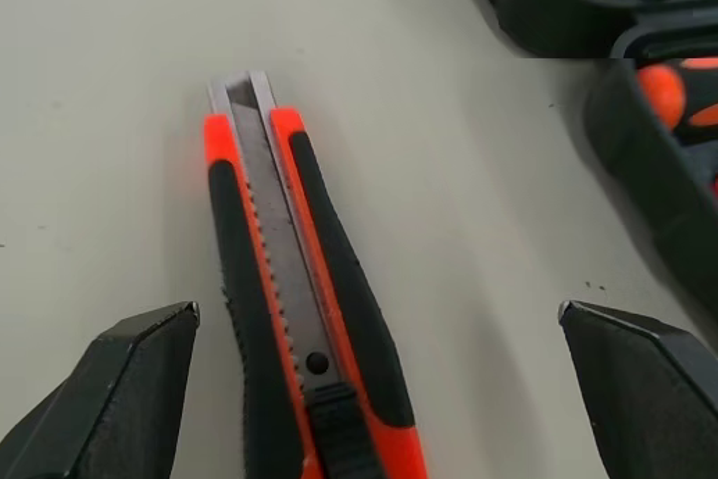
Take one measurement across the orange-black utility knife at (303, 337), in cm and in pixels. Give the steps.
Actual size ≈ 3.1 cm
Endpoints: (240, 345), (386, 327)
Apparent size = √((386 - 240)² + (345 - 327)²) = 147 px
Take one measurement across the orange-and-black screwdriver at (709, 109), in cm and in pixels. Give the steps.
Actual size ≈ 2.7 cm
Endpoints: (709, 57), (709, 139)
Apparent size = 139 - 57 = 82 px
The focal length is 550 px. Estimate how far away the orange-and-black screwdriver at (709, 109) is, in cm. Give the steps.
Depth = focal length × actual size / apparent size = 550 × 2.7 / 82 = 18.1 cm
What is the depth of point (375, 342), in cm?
11.8
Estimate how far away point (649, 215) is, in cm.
16.0
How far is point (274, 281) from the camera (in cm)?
12.3
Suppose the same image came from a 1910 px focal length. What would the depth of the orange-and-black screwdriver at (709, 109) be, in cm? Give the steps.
Depth = focal length × actual size / apparent size = 1910 × 2.7 / 82 = 62.9 cm
